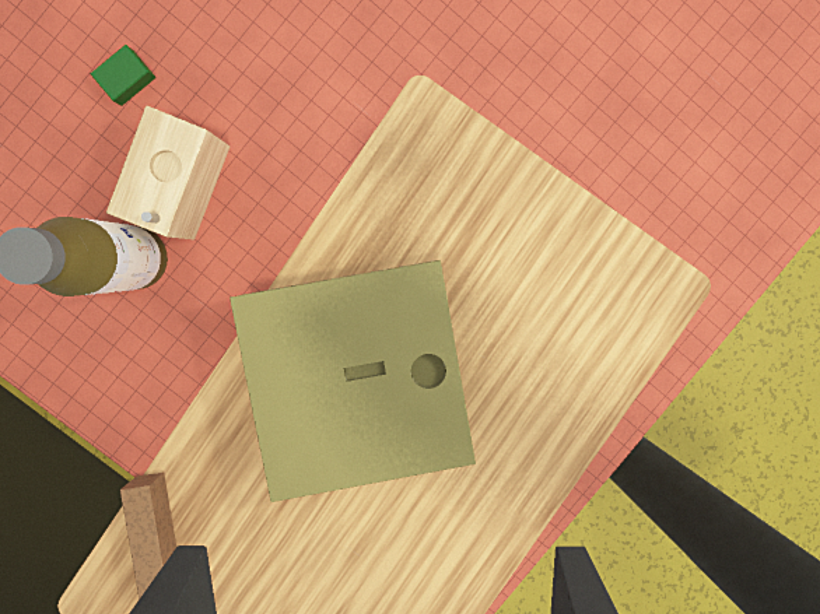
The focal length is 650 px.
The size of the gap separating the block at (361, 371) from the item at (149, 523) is 4 inches.
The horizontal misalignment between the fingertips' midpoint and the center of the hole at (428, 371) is 1 inch.
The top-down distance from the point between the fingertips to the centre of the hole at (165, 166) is 8 inches.
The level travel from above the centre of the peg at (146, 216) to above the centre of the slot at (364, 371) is 7 inches.
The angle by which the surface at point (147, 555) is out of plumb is 90 deg.
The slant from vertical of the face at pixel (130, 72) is 89 deg.
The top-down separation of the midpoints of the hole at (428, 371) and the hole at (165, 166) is 9 inches.
